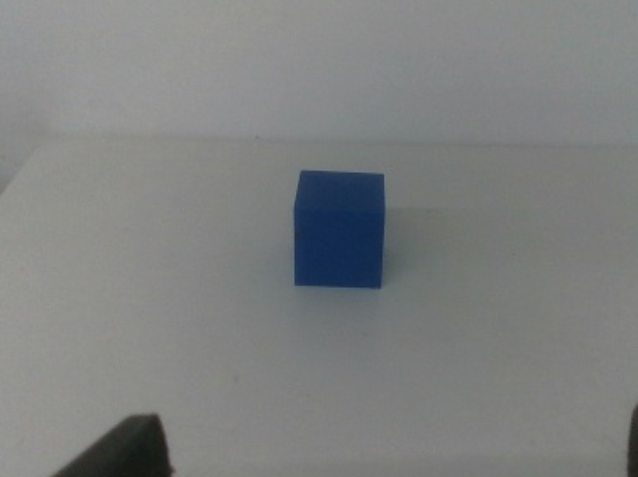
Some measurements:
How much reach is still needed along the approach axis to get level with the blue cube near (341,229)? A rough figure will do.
29 cm
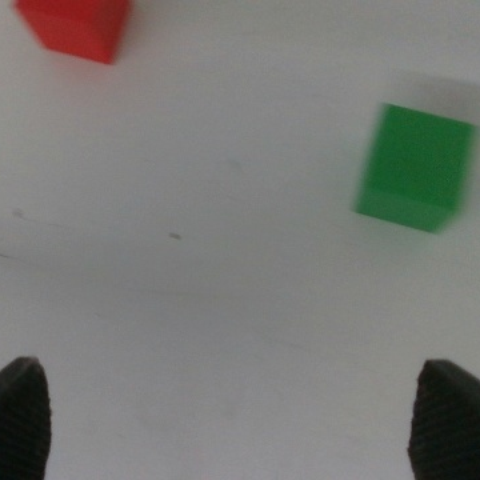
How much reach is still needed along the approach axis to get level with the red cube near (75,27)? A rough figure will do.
29 cm
